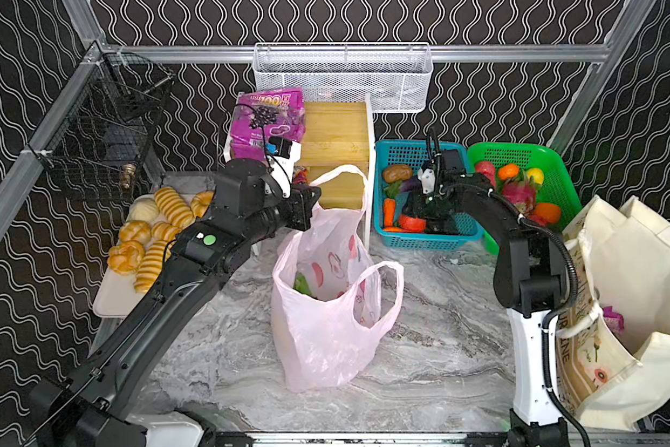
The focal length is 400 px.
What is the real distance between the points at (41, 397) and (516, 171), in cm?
118.3
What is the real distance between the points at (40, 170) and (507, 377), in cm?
100.0
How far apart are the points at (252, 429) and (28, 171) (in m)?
0.627
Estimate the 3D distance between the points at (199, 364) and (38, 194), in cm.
46.6
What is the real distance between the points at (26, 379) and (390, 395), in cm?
69.2
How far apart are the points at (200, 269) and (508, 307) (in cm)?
47.9
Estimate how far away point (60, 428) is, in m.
0.404
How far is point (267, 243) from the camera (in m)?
1.066
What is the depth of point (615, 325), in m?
0.790
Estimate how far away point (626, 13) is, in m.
0.877
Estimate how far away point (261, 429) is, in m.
0.795
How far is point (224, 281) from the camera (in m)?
0.535
